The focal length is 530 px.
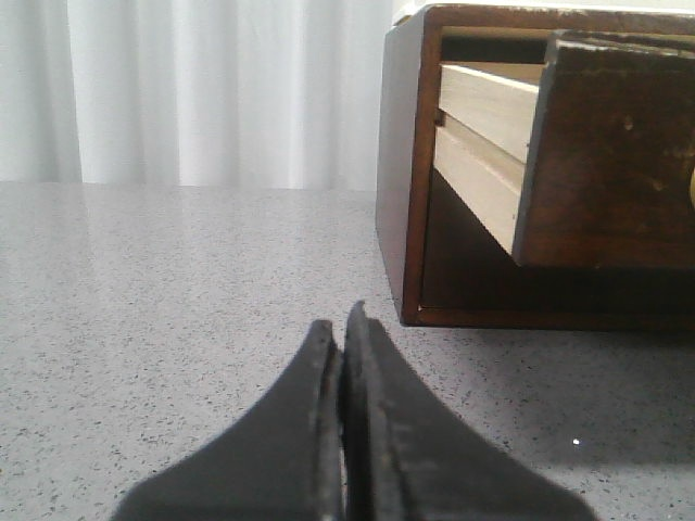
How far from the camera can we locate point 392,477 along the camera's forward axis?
6.2cm

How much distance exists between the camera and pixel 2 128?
750 millimetres

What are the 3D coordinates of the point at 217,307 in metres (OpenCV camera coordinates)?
(-0.098, 0.053, 0.399)

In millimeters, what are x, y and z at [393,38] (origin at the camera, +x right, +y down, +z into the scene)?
(39, -172, 464)

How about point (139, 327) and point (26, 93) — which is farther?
point (26, 93)

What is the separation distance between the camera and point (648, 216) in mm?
187

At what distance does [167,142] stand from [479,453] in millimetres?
770

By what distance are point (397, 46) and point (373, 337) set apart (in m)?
0.37

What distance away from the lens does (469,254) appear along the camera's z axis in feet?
1.18

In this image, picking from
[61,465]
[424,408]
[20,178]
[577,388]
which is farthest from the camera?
[20,178]

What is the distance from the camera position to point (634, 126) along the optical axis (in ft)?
0.58

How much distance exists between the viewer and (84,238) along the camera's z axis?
54.7 cm

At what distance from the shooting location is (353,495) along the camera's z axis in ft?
0.28

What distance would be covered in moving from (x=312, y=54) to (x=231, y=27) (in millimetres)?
111

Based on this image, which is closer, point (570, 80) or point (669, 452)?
point (570, 80)

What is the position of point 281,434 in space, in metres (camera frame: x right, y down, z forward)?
(-0.009, 0.025, 0.069)

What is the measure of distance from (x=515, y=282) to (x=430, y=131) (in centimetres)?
12.1

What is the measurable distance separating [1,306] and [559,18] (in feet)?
1.39

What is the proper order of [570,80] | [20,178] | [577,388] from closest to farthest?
[570,80] < [577,388] < [20,178]

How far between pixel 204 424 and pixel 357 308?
0.18 meters

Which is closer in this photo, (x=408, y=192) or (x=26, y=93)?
(x=408, y=192)

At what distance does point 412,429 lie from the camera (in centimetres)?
7.0

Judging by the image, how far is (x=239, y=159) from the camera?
0.78m
